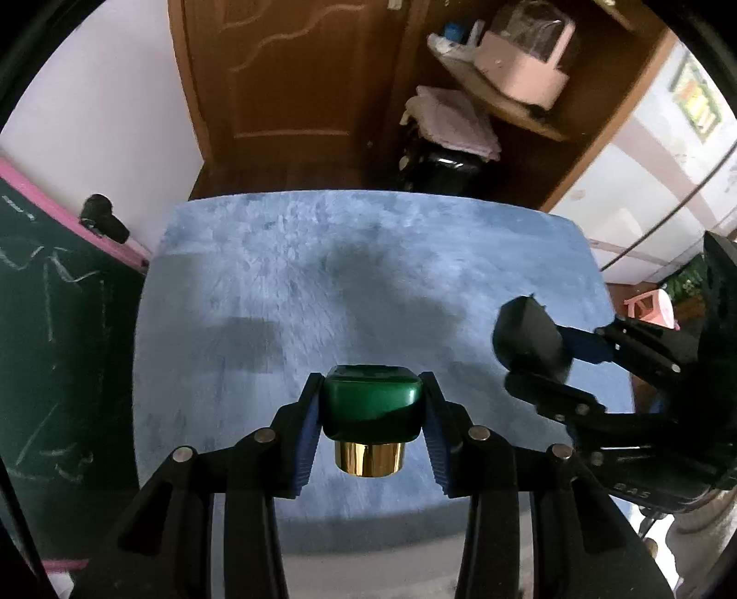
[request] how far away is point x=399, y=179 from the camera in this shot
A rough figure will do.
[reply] 1059 millimeters
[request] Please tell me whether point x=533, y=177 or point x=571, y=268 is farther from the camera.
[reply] point x=533, y=177
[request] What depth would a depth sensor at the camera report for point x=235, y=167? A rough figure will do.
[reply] 1145 millimeters
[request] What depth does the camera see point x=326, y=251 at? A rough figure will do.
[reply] 294 millimeters
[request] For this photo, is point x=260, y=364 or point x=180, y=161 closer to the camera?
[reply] point x=260, y=364
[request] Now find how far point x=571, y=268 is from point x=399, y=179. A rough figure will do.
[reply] 871 millimeters
